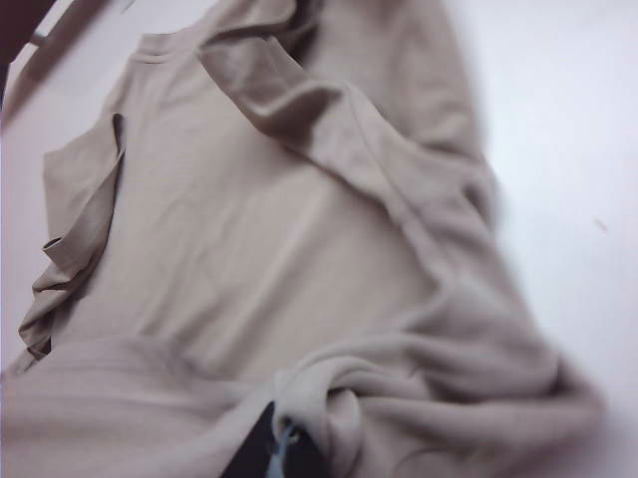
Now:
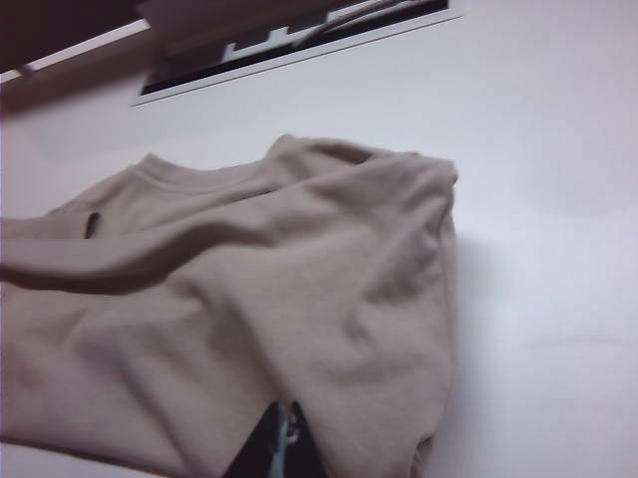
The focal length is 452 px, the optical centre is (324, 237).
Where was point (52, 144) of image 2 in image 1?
[74, 85]
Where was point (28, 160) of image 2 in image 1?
[61, 109]
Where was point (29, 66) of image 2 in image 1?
[39, 35]
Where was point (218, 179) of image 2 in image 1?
[207, 22]
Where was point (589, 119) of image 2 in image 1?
out of view
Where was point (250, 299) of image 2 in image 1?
[242, 74]
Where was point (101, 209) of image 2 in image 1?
[121, 108]
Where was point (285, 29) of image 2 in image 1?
out of view
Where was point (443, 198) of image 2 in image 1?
out of view
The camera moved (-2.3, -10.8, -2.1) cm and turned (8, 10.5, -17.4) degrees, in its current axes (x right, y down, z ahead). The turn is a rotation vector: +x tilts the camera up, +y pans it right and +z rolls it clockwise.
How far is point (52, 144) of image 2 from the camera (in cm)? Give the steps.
Same point in image 1: (74, 85)
Lens distortion: small
With the camera's turn undone = (74, 85) rotated by (-8, -10.5, 17.4) degrees = (25, 55)
Disparity in y = 55 − 144 = -89 px
Pixels from centre = 55 − 237 = -182 px
Depth = (focal length × move down − pixels from centre × move ahead) ÷ disparity = (452 × (-10.8) − (-182) × (-2.1)) ÷ (-89) = (-4881.6 − 382.2) ÷ (-89) = -5263.8 ÷ (-89) = 59.1 cm
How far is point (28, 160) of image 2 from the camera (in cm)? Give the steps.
Same point in image 1: (61, 109)
Lens distortion: small
With the camera's turn undone = (61, 109) rotated by (-8, -10.5, 17.4) degrees = (0, 72)
Disparity in y = 72 − 160 = -88 px
Pixels from centre = 72 − 237 = -165 px
Depth = (focal length × move down − pixels from centre × move ahead) ÷ disparity = (452 × (-10.8) − (-165) × (-2.1)) ÷ (-88) = (-4881.6 − 346.5) ÷ (-88) = -5228.1 ÷ (-88) = 59.4 cm
